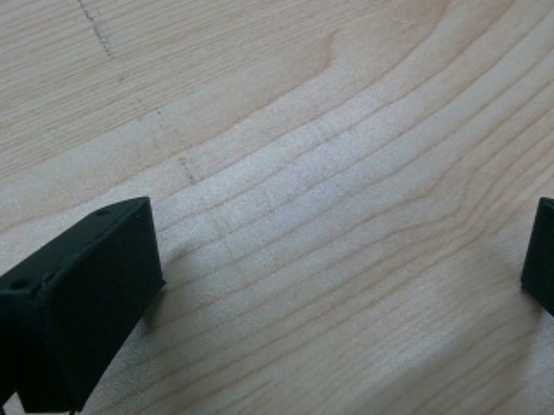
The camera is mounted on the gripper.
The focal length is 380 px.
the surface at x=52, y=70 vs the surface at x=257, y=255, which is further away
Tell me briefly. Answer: I'd go with the surface at x=52, y=70.
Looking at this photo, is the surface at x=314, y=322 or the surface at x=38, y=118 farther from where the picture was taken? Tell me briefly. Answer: My answer is the surface at x=38, y=118.
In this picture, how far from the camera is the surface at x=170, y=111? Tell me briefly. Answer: Roughly 120 millimetres.
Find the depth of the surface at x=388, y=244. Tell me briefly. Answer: Close to 97 millimetres.
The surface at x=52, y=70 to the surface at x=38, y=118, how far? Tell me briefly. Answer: Straight line: 20 millimetres.
